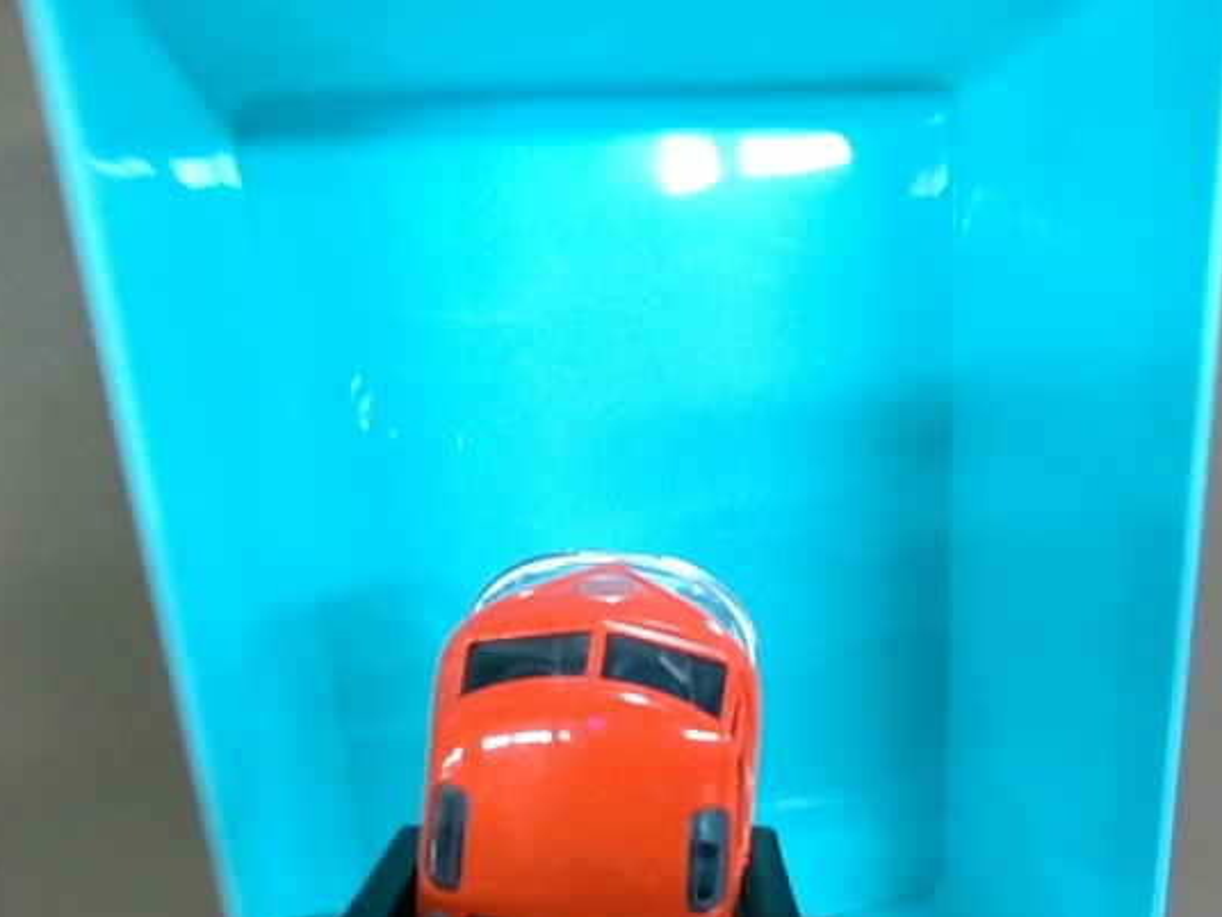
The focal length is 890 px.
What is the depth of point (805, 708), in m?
0.321
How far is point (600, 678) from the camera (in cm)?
11.9
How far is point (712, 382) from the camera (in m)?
0.288
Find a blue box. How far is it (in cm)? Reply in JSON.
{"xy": [821, 302], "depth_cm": 28.9}
